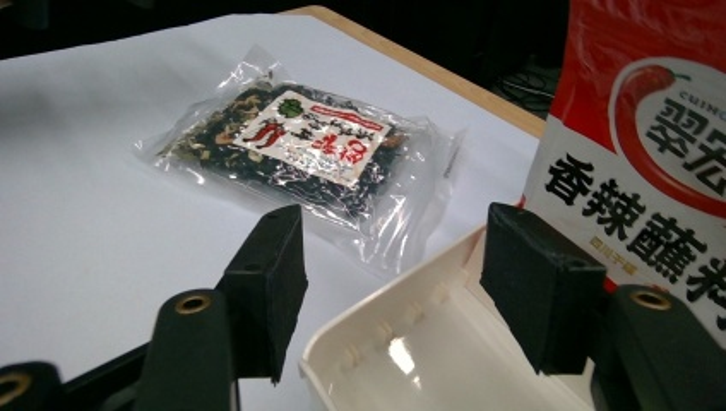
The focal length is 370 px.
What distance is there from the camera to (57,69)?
0.447 metres

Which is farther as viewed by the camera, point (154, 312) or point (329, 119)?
point (329, 119)

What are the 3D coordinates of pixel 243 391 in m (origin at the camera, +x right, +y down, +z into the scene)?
(-0.069, 0.108, 0.216)

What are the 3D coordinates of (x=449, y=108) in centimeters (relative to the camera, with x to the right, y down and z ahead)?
(10.4, -11.5, 44.3)

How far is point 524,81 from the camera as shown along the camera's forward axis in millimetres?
1907

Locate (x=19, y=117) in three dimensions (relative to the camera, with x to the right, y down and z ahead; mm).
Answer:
(-351, -91, 379)

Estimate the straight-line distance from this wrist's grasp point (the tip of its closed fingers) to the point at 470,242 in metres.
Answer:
0.147

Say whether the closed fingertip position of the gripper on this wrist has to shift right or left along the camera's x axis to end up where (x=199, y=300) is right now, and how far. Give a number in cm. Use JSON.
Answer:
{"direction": "left", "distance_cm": 3.8}

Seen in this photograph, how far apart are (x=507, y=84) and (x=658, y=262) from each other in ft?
6.232

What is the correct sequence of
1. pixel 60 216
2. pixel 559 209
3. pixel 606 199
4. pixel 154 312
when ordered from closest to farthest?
pixel 606 199
pixel 559 209
pixel 154 312
pixel 60 216

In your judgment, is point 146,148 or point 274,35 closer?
point 146,148

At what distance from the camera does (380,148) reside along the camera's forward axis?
0.350 meters

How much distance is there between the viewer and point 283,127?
0.353 meters

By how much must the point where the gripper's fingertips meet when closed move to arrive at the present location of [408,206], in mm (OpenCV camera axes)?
(30, -6, 204)

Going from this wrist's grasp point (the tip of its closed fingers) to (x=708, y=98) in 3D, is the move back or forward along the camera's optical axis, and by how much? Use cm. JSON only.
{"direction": "forward", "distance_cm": 3.4}

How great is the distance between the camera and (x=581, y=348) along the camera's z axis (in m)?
0.074

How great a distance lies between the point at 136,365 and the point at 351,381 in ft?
0.580

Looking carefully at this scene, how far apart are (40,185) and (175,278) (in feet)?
0.548

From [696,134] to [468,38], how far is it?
5.143 ft

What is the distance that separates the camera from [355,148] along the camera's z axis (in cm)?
34.5

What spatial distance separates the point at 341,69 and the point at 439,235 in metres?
0.292

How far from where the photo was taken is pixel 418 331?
0.243 m

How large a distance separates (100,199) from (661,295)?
0.367m

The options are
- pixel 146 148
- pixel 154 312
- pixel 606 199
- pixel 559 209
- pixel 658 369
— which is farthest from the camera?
pixel 146 148

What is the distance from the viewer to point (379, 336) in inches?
9.01

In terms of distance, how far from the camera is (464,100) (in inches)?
18.14
